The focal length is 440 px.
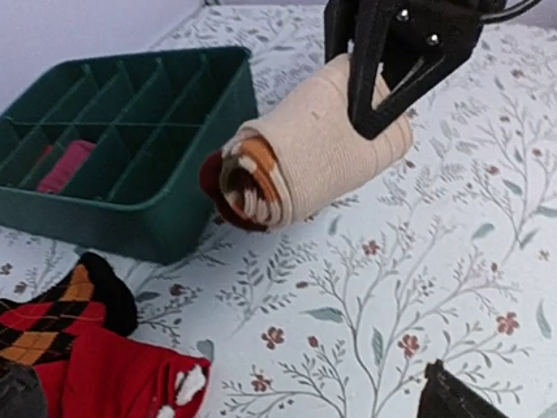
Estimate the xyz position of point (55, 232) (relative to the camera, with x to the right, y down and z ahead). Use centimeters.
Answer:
(-21.7, 2.6, 39.5)

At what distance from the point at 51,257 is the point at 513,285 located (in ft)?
1.361

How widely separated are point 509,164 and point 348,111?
0.828 ft

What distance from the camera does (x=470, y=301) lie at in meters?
0.300

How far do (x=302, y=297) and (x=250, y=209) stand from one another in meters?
0.147

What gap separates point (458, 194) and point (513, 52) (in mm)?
277

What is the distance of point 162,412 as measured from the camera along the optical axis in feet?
0.827

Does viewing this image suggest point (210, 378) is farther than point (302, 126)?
Yes

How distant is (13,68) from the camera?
1.682ft

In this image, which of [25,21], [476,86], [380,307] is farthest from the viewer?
[25,21]

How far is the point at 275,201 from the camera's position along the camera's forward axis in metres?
0.192

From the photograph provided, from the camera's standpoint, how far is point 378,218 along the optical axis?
0.368 metres

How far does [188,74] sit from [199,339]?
0.979 ft

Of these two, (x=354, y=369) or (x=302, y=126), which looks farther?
(x=354, y=369)

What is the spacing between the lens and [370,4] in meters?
0.199

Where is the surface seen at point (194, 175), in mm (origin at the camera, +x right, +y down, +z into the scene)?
(-67, -27, 350)

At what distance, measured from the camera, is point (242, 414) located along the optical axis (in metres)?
0.274

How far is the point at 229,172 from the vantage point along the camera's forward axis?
0.658 feet

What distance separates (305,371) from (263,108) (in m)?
0.316

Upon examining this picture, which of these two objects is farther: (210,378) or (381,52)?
(210,378)

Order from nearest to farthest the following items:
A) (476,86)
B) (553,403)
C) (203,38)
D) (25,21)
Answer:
(553,403) < (476,86) < (25,21) < (203,38)

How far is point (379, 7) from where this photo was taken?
19.6cm

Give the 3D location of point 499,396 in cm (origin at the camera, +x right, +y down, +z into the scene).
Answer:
(14.5, 12.2, 24.9)
